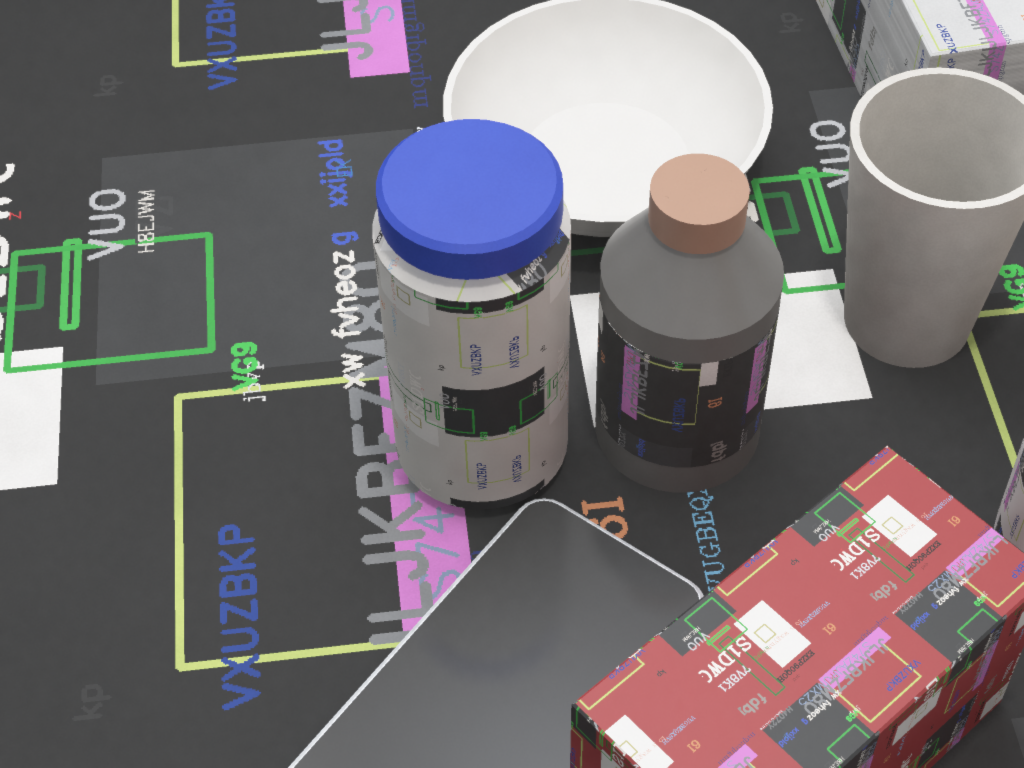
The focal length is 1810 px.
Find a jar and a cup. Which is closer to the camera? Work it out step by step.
Jar: at (475, 310), depth: about 53.0 cm
Cup: at (918, 240), depth: about 59.3 cm
Comparison: 53.0 < 59.3
Closer to the camera: jar
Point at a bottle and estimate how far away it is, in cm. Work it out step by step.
Location: (686, 330)
Opposite edges: (599, 310), (774, 335)
Size in pixels = sqrt((774 - 599)^2 + (335 - 310)^2) = 177 px
Actual size: about 5.6 cm
Distance = focal length * actual size / size in pixels = 1810 * 5.6 / 177 = 57.3 cm
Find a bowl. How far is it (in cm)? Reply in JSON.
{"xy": [615, 96], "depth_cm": 73.6}
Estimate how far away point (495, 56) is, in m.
0.721
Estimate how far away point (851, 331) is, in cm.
66.1
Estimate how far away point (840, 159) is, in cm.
72.0
